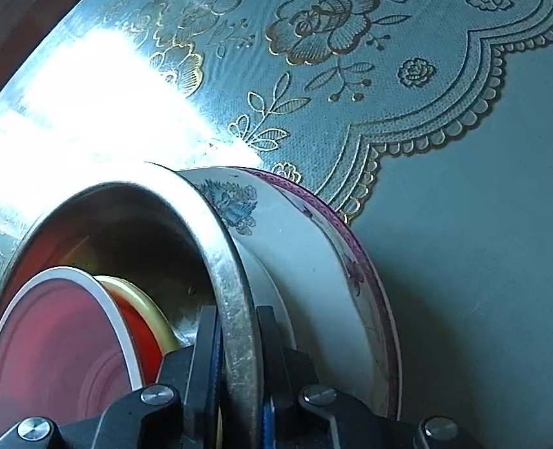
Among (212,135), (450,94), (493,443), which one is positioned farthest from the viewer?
(212,135)

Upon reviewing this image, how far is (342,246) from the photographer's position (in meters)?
0.130

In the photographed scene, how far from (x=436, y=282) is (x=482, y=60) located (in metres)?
0.118

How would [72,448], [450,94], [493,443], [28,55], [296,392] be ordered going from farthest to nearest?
[28,55] > [450,94] > [493,443] > [296,392] > [72,448]

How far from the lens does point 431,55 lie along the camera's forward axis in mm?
191

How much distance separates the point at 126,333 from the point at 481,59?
20.3 centimetres

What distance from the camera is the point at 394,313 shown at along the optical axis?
0.153 metres

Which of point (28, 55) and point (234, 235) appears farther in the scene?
point (28, 55)

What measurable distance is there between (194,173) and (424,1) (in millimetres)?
178

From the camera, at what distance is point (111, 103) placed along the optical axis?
1.136 ft

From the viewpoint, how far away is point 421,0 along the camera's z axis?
0.210m

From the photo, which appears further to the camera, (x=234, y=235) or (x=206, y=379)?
(x=234, y=235)

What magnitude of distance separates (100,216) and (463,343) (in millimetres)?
160

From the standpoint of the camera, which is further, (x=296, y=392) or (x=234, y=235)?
(x=234, y=235)

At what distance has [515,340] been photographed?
4.88 inches

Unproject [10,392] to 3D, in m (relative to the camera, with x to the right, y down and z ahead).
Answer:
(-0.118, 0.079, 0.139)

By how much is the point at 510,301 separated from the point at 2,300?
0.769 ft

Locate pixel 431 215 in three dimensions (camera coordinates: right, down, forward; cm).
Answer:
(6.7, -0.3, 16.1)

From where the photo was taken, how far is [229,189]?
163mm

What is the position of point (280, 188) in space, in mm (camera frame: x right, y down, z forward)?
(2, -14, 150)

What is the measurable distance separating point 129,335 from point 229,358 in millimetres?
35

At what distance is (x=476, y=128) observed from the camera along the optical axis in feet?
0.540

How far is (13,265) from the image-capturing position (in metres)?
0.172
